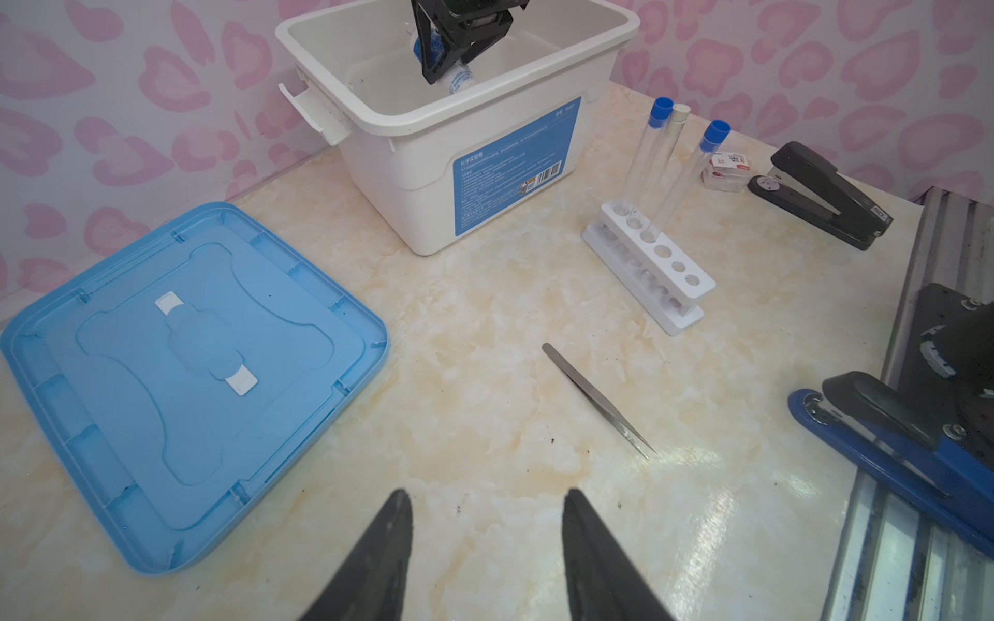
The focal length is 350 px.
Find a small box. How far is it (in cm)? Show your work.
Position in the image: (726, 175)
Opposite edges: (726, 191), (729, 152)
Span in pixels = sqrt((729 - 726)^2 + (191 - 152)^2) = 39 px
True span: about 5.4 cm
Distance = focal length * true span / span in pixels = 350 * 5.4 / 39 = 48.5 cm
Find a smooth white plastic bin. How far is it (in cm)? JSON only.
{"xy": [505, 132], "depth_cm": 34.9}
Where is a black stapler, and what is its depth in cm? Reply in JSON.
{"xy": [802, 186], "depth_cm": 46.2}
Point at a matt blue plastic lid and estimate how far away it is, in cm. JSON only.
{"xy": [191, 360], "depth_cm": 34.0}
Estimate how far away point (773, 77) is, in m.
0.549
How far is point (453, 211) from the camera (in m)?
0.384
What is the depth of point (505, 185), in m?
0.409
